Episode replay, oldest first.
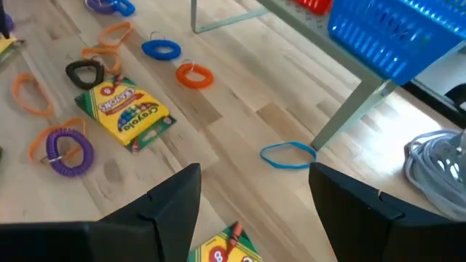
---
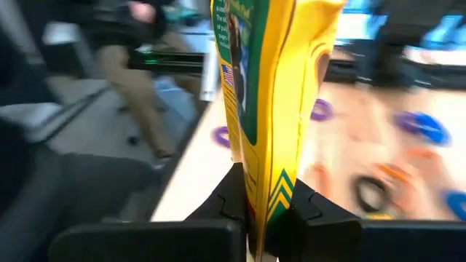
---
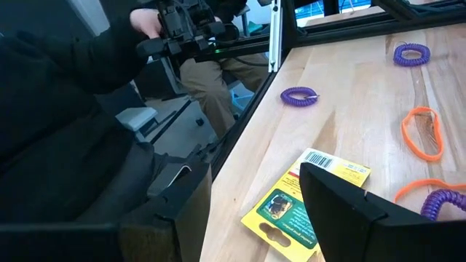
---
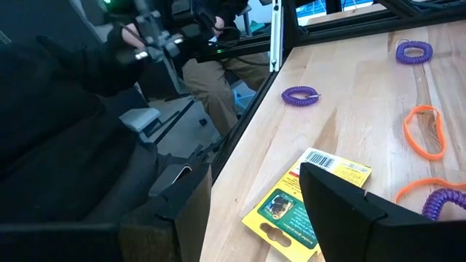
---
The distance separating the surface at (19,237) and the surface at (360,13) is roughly 652 millimeters.
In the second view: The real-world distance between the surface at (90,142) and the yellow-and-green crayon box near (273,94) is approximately 1824 millimeters.
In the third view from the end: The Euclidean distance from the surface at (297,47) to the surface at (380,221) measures 36 millimeters.
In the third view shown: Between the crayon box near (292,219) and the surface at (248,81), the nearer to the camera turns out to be the crayon box near (292,219).
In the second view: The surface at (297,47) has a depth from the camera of 50 millimeters.
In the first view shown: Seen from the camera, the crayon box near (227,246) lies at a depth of 230 millimeters.
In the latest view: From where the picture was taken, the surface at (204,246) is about 231 millimeters away.
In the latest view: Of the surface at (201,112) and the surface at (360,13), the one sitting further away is the surface at (201,112).
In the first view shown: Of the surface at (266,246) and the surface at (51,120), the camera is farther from the surface at (51,120).
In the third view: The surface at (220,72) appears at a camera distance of 1280 millimeters.
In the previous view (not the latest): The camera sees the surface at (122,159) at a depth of 561 millimeters.
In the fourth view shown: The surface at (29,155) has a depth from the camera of 406 millimeters.
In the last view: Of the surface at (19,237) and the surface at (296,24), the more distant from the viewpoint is the surface at (296,24).
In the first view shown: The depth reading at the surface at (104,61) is 361 millimeters.
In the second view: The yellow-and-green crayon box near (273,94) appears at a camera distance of 53 millimeters.
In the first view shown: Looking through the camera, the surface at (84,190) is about 251 millimeters away.
